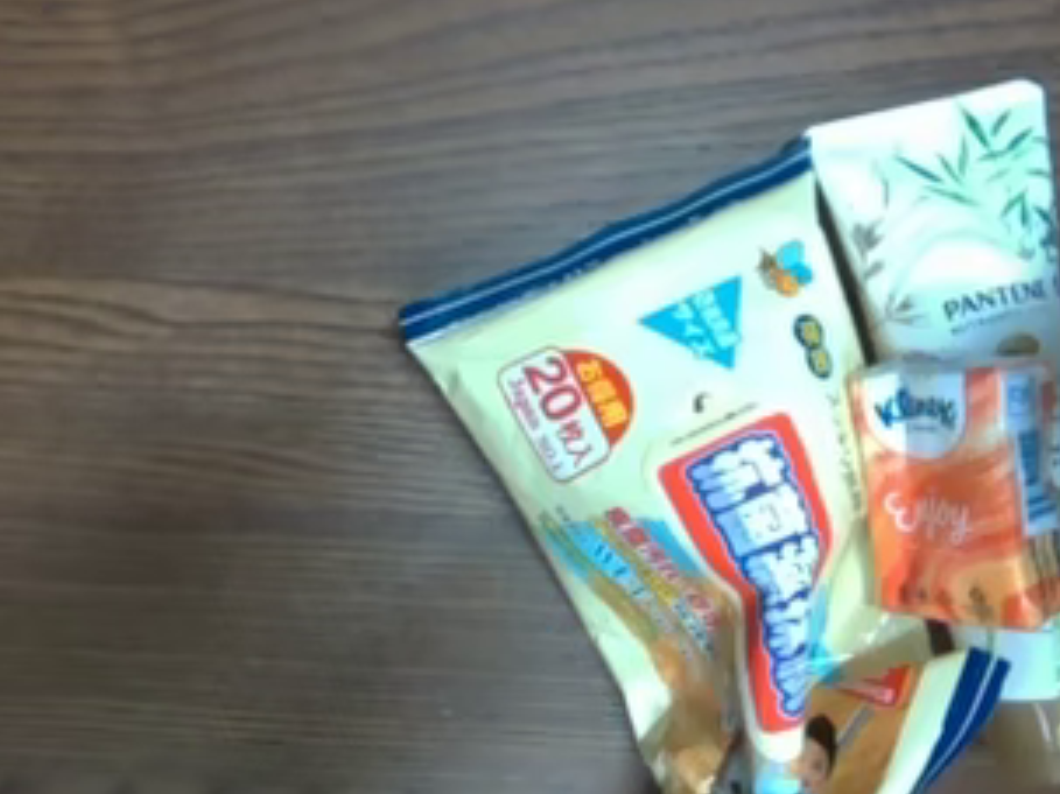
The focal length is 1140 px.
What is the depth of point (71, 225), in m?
0.361
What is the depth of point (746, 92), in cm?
36.6
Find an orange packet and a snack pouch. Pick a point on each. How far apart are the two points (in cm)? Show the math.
Orange packet: pixel (949, 421), depth: about 31.2 cm
Snack pouch: pixel (638, 362), depth: about 33.2 cm
Gap in the image plane: about 8.4 cm
Depth gap = 33.2 - 31.2 = 2.0 cm
Straight-line distance = sqrt(gap in the image plane^2 + depth gap^2) = sqrt(8.4^2 + 2.0^2) = 8.6 cm
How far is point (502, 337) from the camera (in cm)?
34.1
